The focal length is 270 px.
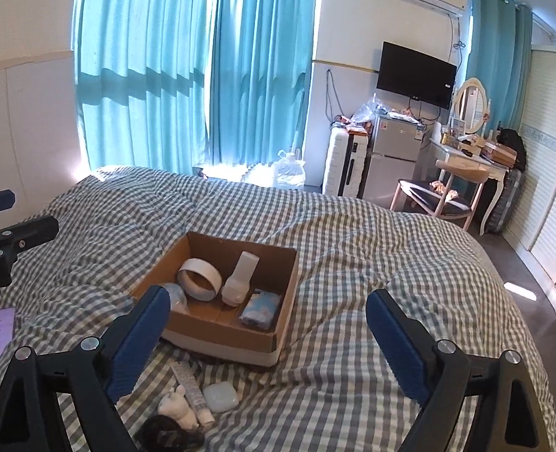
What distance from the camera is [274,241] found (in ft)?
2.07

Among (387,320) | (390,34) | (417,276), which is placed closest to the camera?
(387,320)

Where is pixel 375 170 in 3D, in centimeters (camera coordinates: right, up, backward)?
(78.3, 43.5, -200.8)

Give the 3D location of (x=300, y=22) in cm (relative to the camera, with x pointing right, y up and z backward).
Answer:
(21.6, 179.3, -186.7)

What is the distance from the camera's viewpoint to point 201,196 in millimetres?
787

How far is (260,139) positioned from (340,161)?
35.19 inches

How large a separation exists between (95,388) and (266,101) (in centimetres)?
252.1

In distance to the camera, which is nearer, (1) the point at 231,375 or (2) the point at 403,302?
(1) the point at 231,375

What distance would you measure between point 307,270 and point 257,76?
7.130 ft

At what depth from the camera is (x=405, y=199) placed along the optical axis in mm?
2064

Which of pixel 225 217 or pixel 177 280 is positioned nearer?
pixel 177 280

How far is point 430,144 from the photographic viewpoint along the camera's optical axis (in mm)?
2048

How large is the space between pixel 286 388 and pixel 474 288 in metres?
0.44

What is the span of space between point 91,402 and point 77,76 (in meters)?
1.25

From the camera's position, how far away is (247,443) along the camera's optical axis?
22.7 centimetres

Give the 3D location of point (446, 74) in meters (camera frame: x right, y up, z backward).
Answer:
(1.522, 1.318, -1.746)

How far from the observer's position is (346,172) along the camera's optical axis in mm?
2029

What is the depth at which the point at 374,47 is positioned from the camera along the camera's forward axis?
1.80 meters

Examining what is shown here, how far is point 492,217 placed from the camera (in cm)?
199.8

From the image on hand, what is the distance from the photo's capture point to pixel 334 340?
0.40 metres

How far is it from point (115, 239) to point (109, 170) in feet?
1.80

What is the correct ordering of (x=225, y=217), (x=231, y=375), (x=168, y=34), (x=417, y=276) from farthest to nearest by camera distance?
(x=168, y=34) > (x=225, y=217) > (x=417, y=276) > (x=231, y=375)

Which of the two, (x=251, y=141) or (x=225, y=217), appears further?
(x=251, y=141)
